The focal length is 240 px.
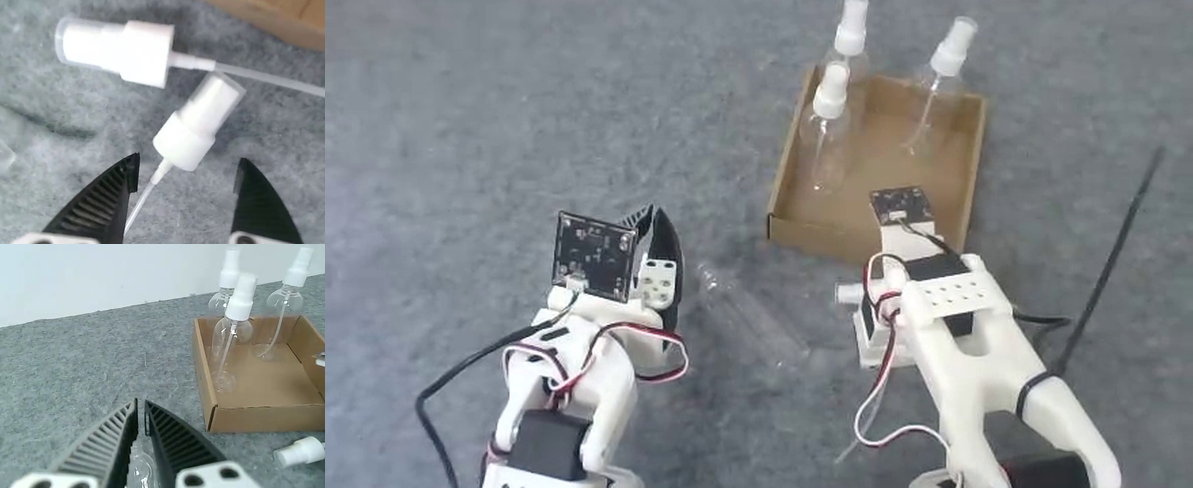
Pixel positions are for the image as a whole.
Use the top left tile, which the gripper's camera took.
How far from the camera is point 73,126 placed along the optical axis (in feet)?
0.42

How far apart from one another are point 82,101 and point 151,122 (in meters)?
0.04

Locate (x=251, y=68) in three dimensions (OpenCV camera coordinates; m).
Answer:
(0.040, -0.024, 0.111)

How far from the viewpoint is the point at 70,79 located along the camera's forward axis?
0.382 feet

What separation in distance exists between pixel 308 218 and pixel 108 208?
121mm

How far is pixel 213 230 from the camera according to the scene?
15.3cm

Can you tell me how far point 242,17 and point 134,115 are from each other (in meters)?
0.07

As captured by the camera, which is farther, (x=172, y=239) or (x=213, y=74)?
(x=172, y=239)

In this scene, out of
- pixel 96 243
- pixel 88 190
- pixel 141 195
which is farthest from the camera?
pixel 141 195

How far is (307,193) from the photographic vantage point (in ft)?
0.45

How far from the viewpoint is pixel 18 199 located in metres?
0.15

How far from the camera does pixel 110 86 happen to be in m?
0.12

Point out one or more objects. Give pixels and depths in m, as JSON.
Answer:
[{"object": "long thin tube", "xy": [119, 47], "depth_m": 0.092}]

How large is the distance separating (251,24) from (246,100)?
0.110 ft

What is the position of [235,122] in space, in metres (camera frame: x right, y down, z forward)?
(0.036, 0.000, 0.122)

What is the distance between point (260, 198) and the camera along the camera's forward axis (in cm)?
9.6

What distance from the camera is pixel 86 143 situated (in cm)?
13.1
